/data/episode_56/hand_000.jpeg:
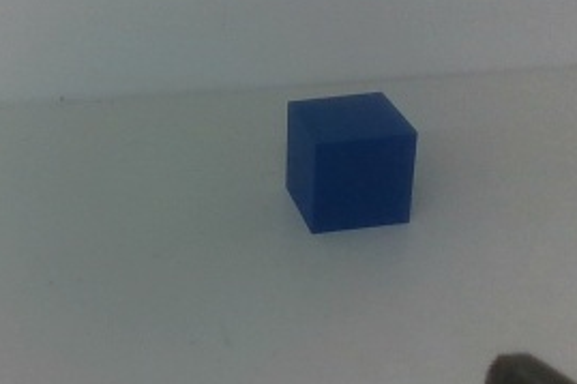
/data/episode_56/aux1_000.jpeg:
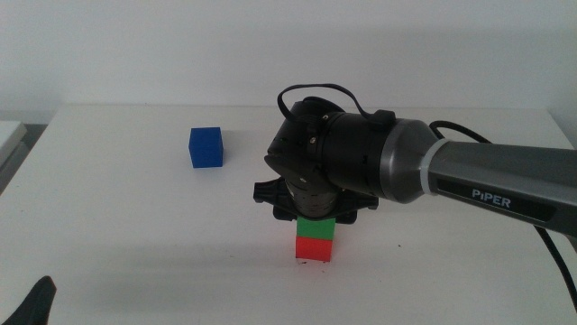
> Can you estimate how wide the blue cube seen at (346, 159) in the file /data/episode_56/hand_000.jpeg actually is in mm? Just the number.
64
